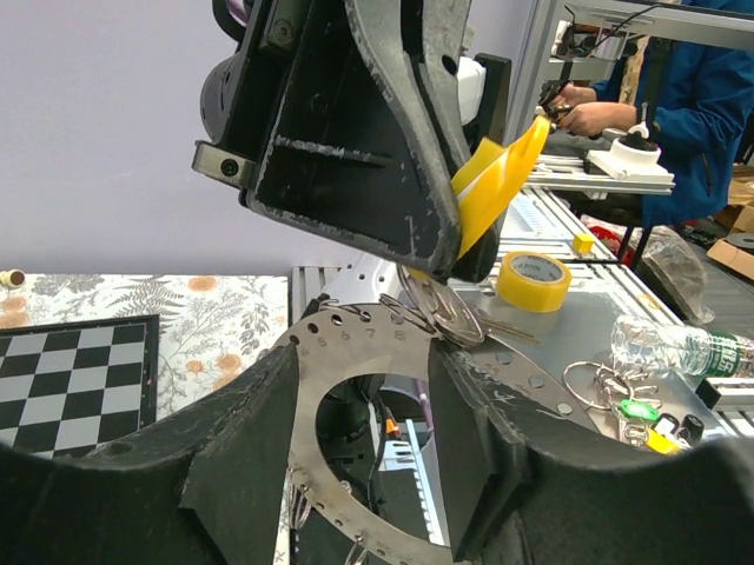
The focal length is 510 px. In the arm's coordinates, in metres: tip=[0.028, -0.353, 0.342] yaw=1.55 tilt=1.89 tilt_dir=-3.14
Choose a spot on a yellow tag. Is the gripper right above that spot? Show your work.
Yellow tag: at (489, 179)
Where the gripper would land: (361, 351)
Offset right in the image ≈ 0.024 m
Offset up in the image ≈ -0.006 m, after correcting for the viewing angle (in raw pixels, the point is above the landing spot)
Image right, in the arm's axes = (cos(yaw), sin(yaw)) = (cos(1.55), sin(1.55)) = (0.021, 1.000)
Image up, in the arm's axes = (-sin(yaw), cos(yaw)) = (-1.000, 0.021)
Move = offset right * image right + offset up * image up = 0.024 * (0.021, 1.000) + (-0.006) * (-1.000, 0.021) = (0.007, 0.024) m
Target = tip + move = (0.028, -0.353) + (0.007, 0.024) = (0.035, -0.329) m
Length of the move = sqrt(0.007^2 + 0.024^2) = 0.025 m
Lined up (within 0.02 m)? 0.025 >= 0.02, so no
